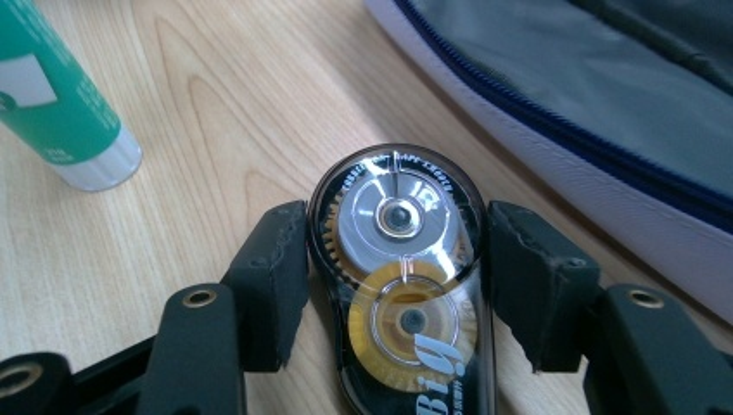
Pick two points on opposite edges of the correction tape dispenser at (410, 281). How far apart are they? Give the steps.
Physical size ≈ 3.7 cm
Endpoints: (327, 288), (488, 275)
Size in pixels = sqrt((488 - 327)^2 + (288 - 275)^2) = 162 px
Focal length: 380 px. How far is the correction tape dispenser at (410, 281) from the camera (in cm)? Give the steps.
Distance from the camera = focal length * physical size / size in pixels = 380 * 3.7 / 162 = 8.7 cm
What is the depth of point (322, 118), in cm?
14.5
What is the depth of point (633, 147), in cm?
12.7
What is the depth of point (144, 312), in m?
0.105
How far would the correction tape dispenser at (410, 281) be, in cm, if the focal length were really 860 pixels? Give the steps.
Distance from the camera = focal length * physical size / size in pixels = 860 * 3.7 / 162 = 19.6 cm
